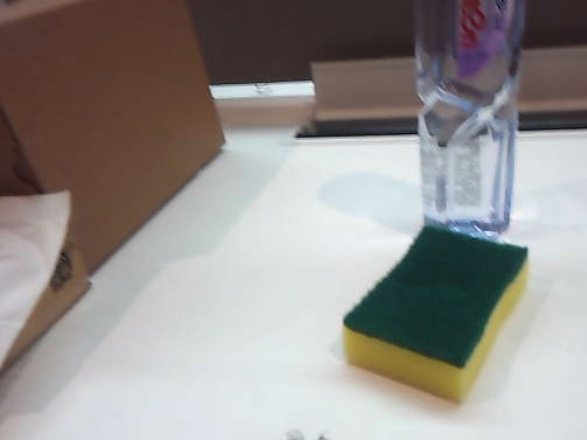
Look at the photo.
> In a right-to-left scan of the image, is the bottle at (467,2) met before or after the midpoint? Format: JSON
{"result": "before"}
> Does the bottle at (467,2) fall inside the left half of the frame? Format: JSON
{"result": "no"}
> To look directly at the sponge, should a person facing the camera head-on turn left or right? Format: JSON
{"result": "left"}
> Should a person facing the camera turn right to look at the sponge? Format: JSON
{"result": "no"}
